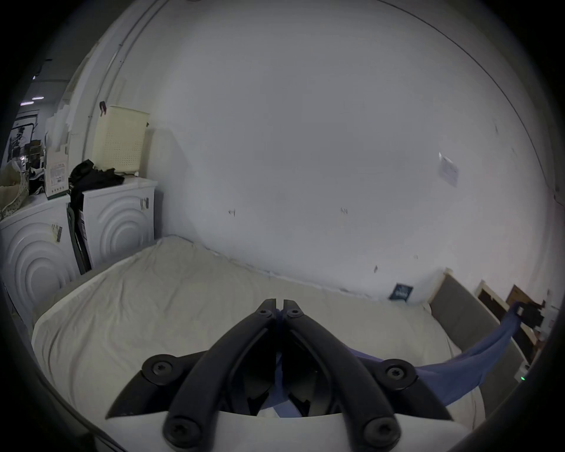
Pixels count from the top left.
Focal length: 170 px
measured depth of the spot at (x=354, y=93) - 71 centimeters.
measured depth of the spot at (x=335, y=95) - 74 centimeters.
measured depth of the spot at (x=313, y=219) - 95 centimeters.
